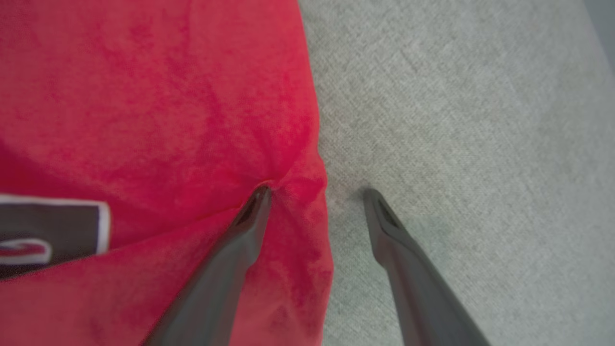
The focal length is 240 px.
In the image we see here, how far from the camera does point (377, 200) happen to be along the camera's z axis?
92 millimetres

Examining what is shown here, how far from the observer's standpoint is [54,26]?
0.067 meters

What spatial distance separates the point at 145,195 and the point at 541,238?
187 mm

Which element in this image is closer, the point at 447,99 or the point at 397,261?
the point at 397,261

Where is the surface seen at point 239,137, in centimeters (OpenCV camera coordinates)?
(-2.5, -1.3, 8.6)

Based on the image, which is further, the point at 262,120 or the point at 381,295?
the point at 381,295

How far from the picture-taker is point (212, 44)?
79 mm

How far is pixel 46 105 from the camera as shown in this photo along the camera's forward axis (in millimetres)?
71

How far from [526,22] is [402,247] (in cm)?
10.6

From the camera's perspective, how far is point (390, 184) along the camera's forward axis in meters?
0.096

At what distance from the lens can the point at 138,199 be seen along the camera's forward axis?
8.3cm

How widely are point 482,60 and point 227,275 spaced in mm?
121

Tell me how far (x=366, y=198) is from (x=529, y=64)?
0.089 metres

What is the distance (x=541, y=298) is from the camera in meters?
0.136

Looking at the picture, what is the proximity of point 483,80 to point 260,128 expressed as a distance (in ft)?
0.297

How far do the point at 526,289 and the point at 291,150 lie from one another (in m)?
0.157

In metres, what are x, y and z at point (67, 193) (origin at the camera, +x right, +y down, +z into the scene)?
(-0.082, 0.008, 0.078)

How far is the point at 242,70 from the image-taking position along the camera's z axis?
0.082m

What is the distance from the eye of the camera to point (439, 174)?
98 mm

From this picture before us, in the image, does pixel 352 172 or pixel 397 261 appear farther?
pixel 352 172

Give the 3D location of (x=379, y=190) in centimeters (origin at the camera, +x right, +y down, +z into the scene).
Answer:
(3.0, 0.8, 9.8)
